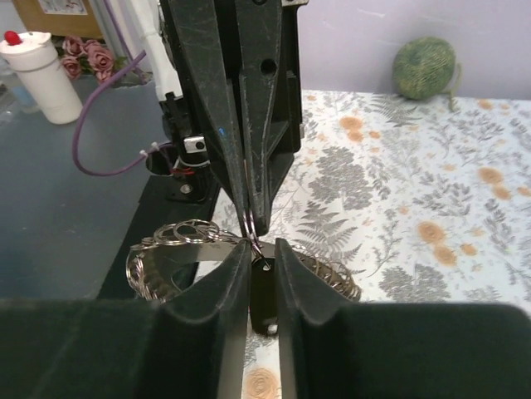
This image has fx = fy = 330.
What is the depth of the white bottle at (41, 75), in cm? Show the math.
Actual span ≈ 8.1 cm
Edge pixels: (26, 87), (60, 62)
Apparent span = sqrt((60 - 26)^2 + (87 - 62)^2) = 42 px
Depth = focal length * actual span / apparent span = 330 * 8.1 / 42 = 63.6 cm
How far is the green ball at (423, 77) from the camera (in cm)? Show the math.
Actual span ≈ 11.7 cm
Edge pixels: (423, 37), (423, 99)
Apparent span = 99 - 37 = 62 px
Depth = focal length * actual span / apparent span = 330 * 11.7 / 62 = 62.3 cm
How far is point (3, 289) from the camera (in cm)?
45.0
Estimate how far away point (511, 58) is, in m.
0.692
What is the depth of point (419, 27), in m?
0.672
